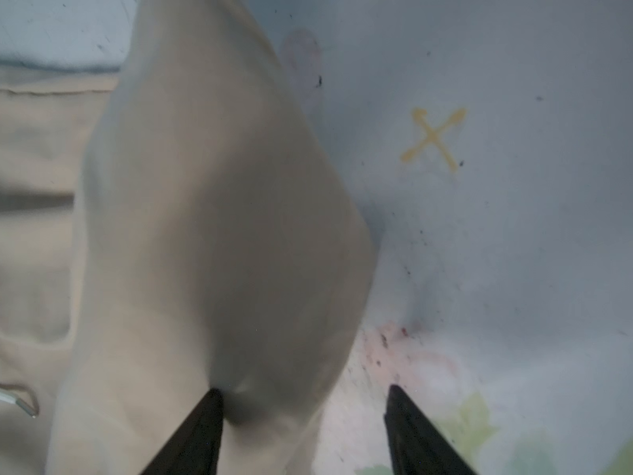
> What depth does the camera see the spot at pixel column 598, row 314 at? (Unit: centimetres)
roughly 9.9 centimetres
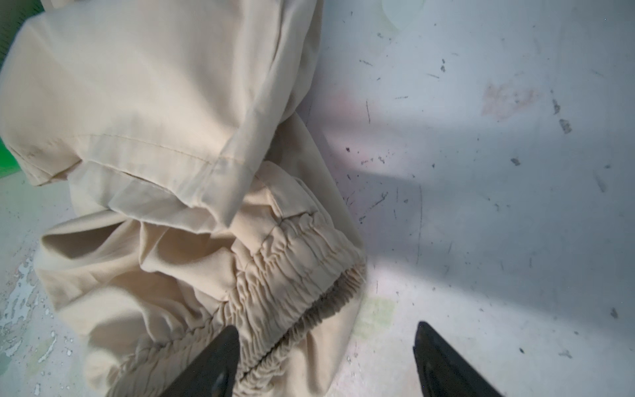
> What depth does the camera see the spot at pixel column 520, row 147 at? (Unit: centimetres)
roughly 14.0 centimetres
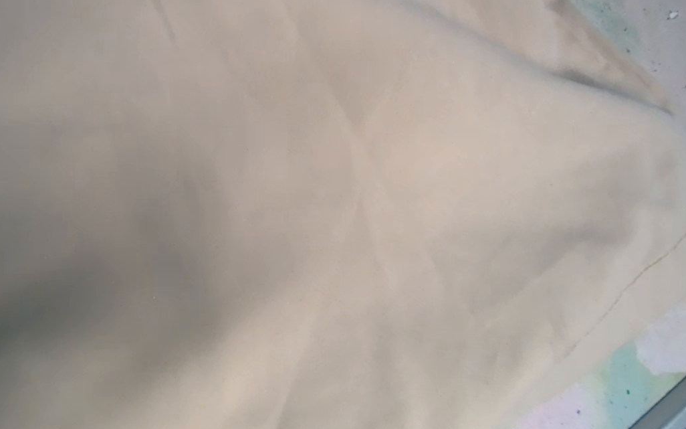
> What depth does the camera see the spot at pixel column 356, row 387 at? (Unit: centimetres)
roughly 18.0 centimetres
